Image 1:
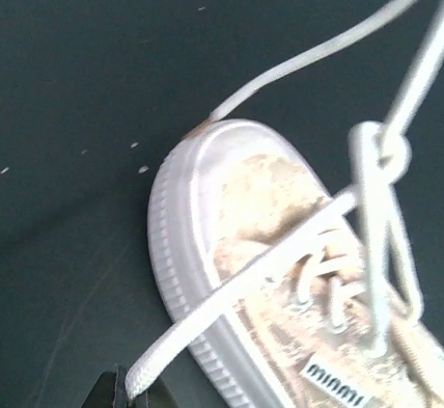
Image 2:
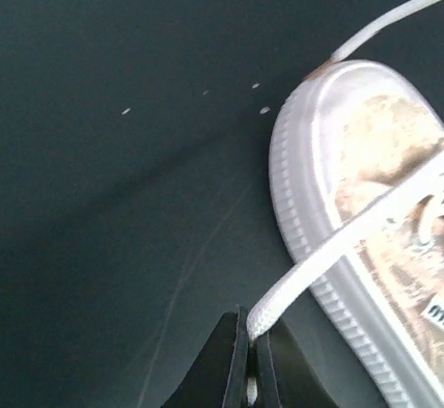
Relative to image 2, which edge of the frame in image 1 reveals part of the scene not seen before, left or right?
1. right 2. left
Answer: 1. right
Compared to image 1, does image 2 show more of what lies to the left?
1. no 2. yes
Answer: 2. yes
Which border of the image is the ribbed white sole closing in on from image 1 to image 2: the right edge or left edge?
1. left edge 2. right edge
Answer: 2. right edge
